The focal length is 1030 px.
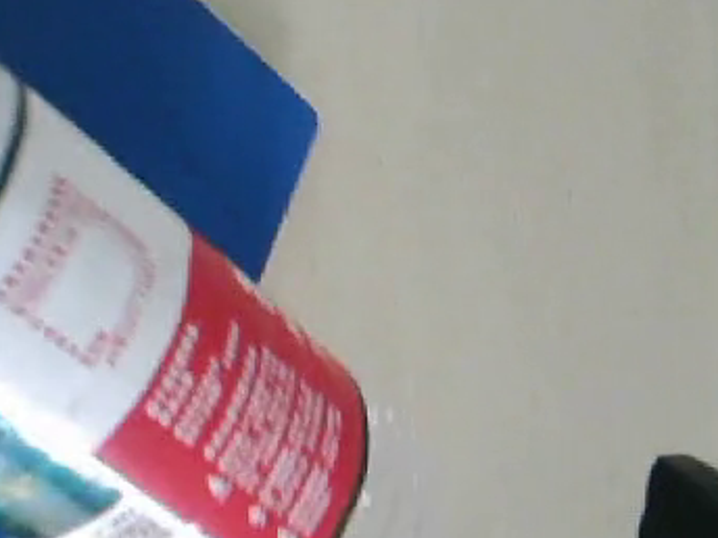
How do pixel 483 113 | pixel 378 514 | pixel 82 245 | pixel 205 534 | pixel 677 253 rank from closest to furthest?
pixel 82 245 < pixel 205 534 < pixel 378 514 < pixel 483 113 < pixel 677 253

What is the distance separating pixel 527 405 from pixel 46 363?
231mm

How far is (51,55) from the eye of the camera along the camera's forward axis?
0.707 ft

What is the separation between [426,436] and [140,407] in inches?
6.74

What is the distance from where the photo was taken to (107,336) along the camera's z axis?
0.15m

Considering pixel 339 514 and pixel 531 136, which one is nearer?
pixel 339 514

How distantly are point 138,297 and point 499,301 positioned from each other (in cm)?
20.7

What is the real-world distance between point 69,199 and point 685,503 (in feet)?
0.29

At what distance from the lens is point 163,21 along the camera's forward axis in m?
0.24

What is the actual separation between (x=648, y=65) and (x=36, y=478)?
330mm

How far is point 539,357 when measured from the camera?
13.96 inches

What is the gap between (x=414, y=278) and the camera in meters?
0.31

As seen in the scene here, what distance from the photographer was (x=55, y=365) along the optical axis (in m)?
0.14

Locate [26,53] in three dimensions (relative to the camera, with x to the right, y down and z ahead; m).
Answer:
(-0.070, -0.046, 0.211)

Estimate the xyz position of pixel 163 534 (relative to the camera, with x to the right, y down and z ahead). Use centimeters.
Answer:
(-3.1, 4.3, 16.3)

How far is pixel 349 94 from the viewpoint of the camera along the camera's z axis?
0.985ft

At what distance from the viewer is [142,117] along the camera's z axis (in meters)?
0.23

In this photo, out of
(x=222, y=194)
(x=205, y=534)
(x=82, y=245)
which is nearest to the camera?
(x=82, y=245)

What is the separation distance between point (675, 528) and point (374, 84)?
21.9cm

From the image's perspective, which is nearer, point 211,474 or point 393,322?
point 211,474

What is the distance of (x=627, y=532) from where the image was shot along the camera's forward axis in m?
0.39

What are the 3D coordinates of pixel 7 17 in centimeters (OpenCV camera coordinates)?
(-7.3, -5.3, 20.8)

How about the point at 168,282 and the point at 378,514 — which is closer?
the point at 168,282
